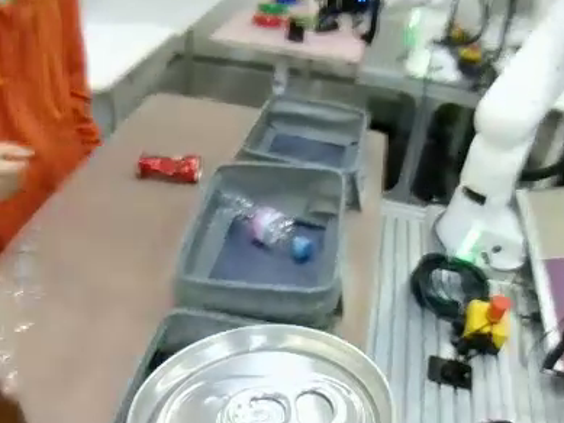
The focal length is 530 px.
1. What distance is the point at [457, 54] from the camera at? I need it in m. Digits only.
2.18
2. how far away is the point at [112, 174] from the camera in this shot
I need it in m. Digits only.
0.98
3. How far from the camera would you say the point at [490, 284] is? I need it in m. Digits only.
1.02
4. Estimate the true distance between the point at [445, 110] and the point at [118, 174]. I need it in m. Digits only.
2.01
